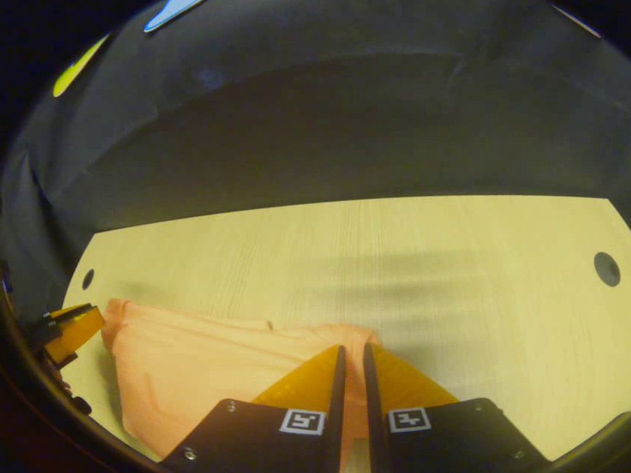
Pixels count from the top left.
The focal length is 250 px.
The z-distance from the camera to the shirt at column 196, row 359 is 0.19 m.
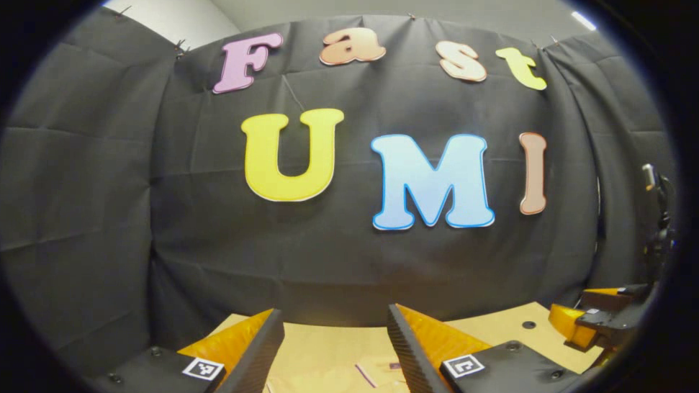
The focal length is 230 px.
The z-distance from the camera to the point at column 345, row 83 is 0.84 m.
